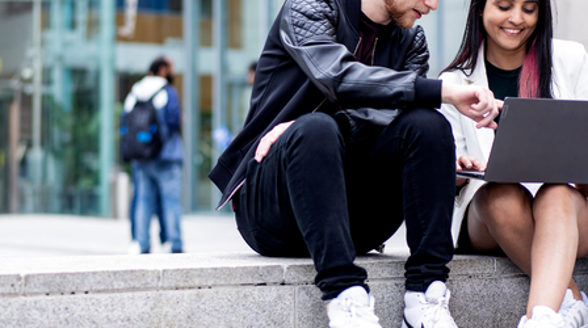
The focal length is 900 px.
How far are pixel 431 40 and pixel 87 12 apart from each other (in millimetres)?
7621

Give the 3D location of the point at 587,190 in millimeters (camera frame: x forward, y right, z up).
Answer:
(2898, 948, -87)

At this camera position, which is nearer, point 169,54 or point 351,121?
point 351,121

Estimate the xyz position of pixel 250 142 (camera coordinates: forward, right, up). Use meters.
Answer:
(2.71, -0.13, 0.07)

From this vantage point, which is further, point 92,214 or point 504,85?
point 92,214

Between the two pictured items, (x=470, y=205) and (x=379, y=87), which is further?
(x=470, y=205)

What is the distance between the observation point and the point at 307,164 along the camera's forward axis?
7.75ft

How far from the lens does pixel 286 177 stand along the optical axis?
2.43m

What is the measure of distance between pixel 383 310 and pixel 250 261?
1.42 ft

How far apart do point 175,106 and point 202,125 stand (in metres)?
6.63

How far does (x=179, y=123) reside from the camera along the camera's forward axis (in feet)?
23.5

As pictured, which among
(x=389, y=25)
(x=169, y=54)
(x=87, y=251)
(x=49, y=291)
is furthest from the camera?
(x=169, y=54)

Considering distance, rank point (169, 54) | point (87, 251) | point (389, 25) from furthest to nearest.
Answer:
point (169, 54), point (87, 251), point (389, 25)

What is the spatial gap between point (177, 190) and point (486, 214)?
4734 mm

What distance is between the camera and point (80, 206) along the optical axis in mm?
15906

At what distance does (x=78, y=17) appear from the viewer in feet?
53.4

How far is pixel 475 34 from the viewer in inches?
123

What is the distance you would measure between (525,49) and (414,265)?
1010mm

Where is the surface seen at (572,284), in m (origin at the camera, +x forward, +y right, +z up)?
(3.00, 0.93, -0.40)

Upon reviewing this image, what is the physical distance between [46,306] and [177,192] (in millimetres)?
4992

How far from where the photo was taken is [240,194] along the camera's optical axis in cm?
268

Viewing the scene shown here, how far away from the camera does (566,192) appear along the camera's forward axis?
8.95 ft

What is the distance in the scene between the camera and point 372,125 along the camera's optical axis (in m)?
2.63
